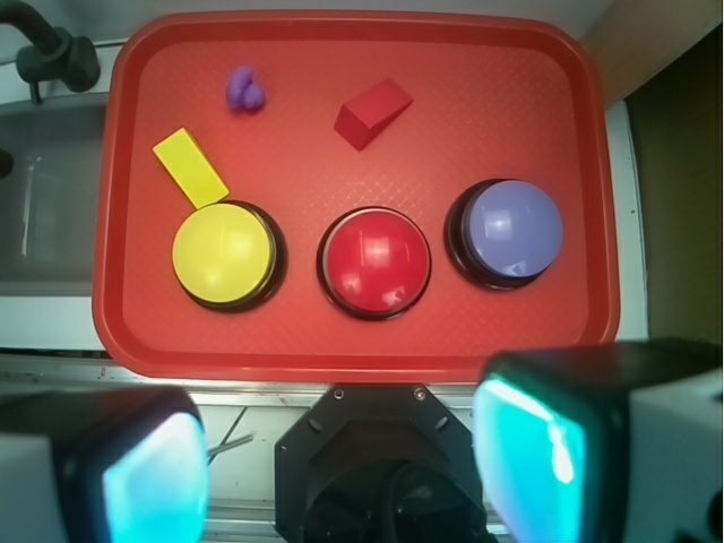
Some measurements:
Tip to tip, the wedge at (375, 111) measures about 6.2 cm.
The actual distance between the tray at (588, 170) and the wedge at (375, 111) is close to 18.5 cm.
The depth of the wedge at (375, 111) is 28.7 cm.
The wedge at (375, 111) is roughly 3.2 cm across.
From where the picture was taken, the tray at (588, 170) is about 29.9 cm away.
